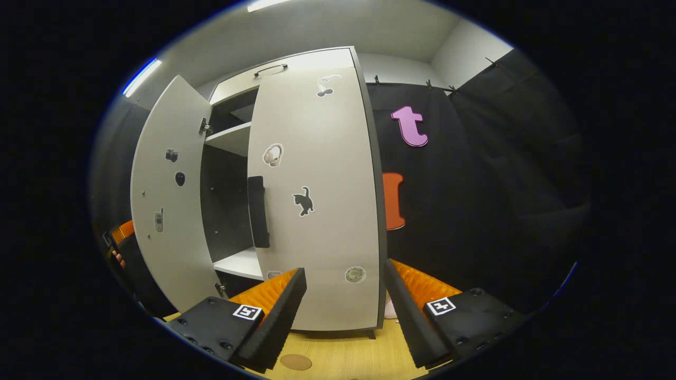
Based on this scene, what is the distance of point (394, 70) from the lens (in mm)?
807

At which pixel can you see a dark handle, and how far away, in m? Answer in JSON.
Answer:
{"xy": [257, 211], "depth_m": 0.285}

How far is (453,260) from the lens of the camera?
0.762 m

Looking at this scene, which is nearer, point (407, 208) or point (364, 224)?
point (364, 224)

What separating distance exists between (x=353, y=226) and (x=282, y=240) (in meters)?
0.142

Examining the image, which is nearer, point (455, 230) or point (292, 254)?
point (292, 254)

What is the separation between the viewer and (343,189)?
0.306m

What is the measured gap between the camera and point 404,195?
75.4cm

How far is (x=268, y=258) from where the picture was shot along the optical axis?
30.8 cm

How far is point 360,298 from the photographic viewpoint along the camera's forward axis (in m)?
0.299

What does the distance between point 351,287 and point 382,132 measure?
0.738m

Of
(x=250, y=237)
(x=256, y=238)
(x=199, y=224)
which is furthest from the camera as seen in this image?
(x=250, y=237)

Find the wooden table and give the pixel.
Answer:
(338, 358)

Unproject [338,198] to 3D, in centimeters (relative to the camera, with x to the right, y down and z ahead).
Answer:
(0.0, 0.8, 30.6)

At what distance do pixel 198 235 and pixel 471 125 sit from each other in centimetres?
136.1

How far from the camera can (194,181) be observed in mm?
356

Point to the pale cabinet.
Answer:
[296, 65]

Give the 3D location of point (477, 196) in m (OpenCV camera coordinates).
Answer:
(0.780, 0.012, 0.711)

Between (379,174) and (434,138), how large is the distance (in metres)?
0.670

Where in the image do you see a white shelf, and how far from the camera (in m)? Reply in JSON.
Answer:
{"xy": [232, 137], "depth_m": 0.411}

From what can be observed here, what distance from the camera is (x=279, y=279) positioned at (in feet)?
0.376
